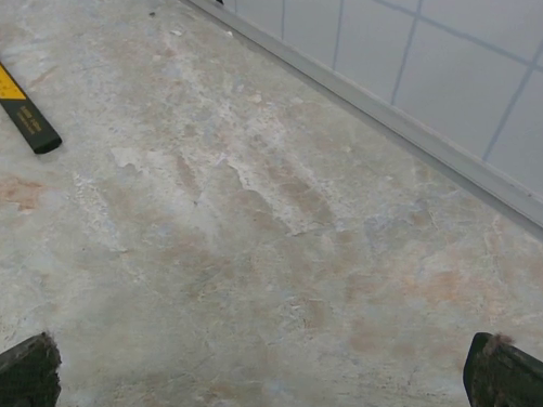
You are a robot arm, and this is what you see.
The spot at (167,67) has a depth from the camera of 11.3 in.
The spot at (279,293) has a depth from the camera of 6.7 in.
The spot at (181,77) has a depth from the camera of 11.0 in.
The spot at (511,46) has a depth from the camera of 9.4 in.
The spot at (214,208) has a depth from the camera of 7.9 in.
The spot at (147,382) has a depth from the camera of 5.8 in.
